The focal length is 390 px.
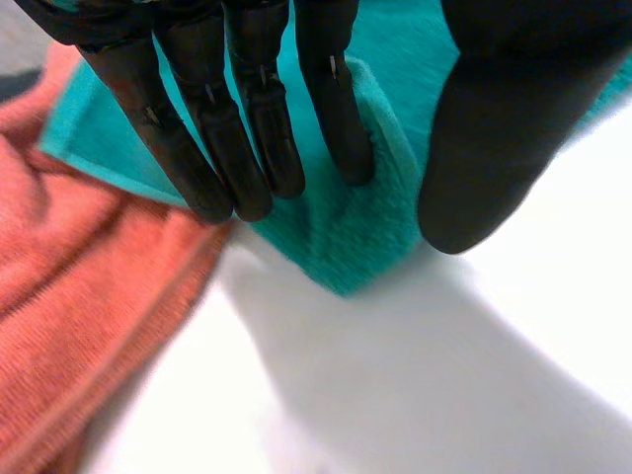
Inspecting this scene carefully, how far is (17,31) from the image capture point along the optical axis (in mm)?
480

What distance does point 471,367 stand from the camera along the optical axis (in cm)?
13.0

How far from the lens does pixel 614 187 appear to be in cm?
14.7

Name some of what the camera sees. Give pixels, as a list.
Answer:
- towel (336, 237)
- orange cloth (90, 286)

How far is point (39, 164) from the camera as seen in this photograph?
8.31 inches

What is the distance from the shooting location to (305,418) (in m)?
0.134

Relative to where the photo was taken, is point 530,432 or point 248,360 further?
point 248,360

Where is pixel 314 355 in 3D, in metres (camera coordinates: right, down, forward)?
(-0.001, 0.043, 0.146)

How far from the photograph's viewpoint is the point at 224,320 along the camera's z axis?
0.162 meters

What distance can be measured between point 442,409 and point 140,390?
11.6 cm

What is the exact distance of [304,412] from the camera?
5.34 inches

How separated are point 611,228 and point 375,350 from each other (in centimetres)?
9.7

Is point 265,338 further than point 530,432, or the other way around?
point 265,338

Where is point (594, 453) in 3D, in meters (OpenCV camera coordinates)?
(0.080, 0.061, 0.111)

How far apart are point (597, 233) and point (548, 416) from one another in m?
0.069

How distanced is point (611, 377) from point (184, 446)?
0.145 meters

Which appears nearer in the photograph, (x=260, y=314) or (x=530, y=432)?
(x=530, y=432)

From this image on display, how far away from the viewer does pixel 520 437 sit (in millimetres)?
116
